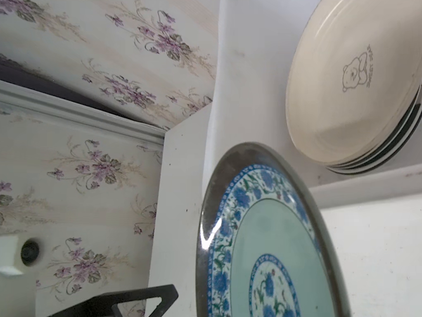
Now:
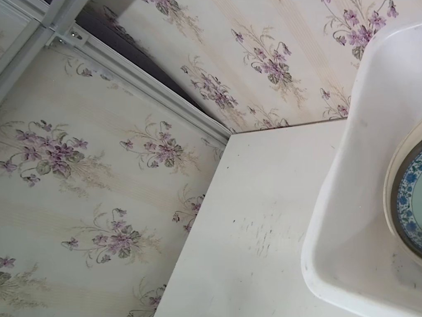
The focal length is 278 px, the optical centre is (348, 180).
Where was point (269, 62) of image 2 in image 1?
[159, 38]
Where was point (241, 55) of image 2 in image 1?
[130, 40]
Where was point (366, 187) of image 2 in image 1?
[263, 117]
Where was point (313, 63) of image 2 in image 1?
[200, 22]
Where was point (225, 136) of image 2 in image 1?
[160, 136]
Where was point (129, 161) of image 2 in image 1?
[65, 189]
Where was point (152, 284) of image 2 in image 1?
hidden
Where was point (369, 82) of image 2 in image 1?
[232, 11]
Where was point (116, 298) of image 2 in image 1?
out of view
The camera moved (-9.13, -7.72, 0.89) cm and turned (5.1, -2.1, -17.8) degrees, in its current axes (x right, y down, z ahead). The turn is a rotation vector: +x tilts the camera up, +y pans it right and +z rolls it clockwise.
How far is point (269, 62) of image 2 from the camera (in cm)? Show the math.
In image 1: (159, 38)
Lens distortion: small, but non-square pixels can throw off triangulation
Depth ≈ 54.2 cm
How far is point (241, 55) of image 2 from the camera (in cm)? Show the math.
In image 1: (130, 40)
Lens distortion: small, but non-square pixels can throw off triangulation
Depth ≈ 55.4 cm
